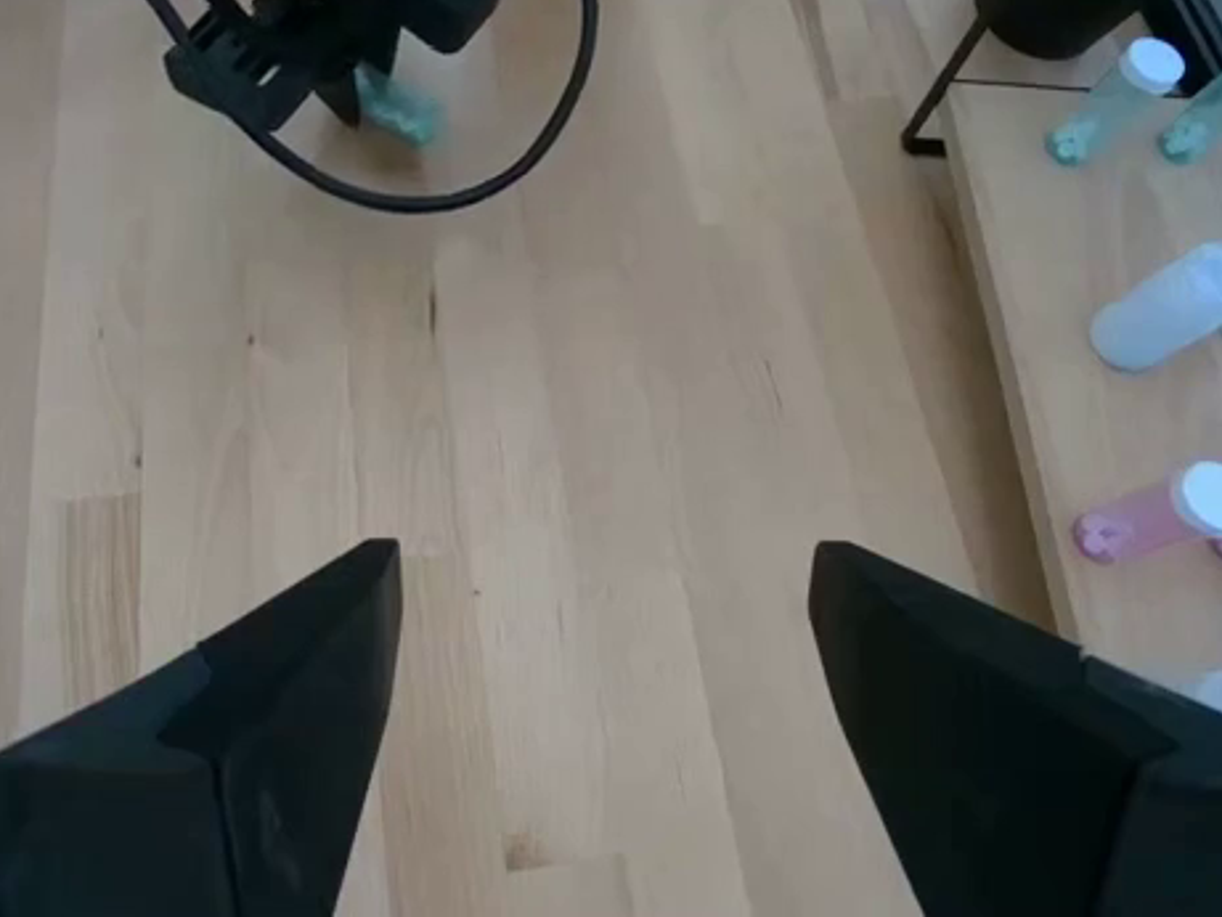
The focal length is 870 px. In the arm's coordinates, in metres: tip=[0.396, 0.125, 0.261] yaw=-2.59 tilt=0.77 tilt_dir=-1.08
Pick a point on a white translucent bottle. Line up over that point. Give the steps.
White translucent bottle: at (1143, 78)
Where the gripper would land: (515, 742)
Gap right in the picture ≈ 0.279 m
Gap up in the picture ≈ 0.280 m
Picture right, in the arm's axes = (cos(yaw), sin(yaw)) = (cos(-2.59), sin(-2.59)) = (-0.852, -0.524)
Picture up, in the arm's axes = (-sin(yaw), cos(yaw)) = (0.524, -0.852)
Move = gap right × picture right + gap up × picture up = 0.279 × (-0.852, -0.524) + 0.280 × (0.524, -0.852) = (-0.091, -0.385) m
Goal = tip + move = (0.396, 0.125) + (-0.091, -0.385) = (0.305, -0.260) m
Distance to move = √((-0.091)² + (-0.385)²) = 0.396 m
Lined up already (within 0.02 m)? 0.396 ≥ 0.02, so no
